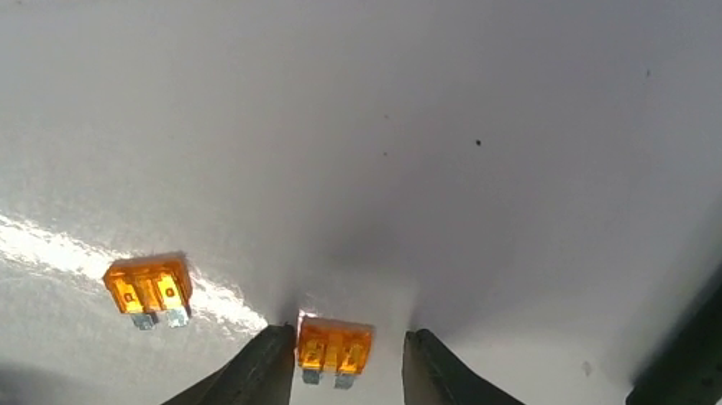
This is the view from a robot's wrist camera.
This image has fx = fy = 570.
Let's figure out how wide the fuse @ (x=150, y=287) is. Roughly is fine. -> 2 centimetres
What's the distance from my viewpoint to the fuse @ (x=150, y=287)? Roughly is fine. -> 14 centimetres
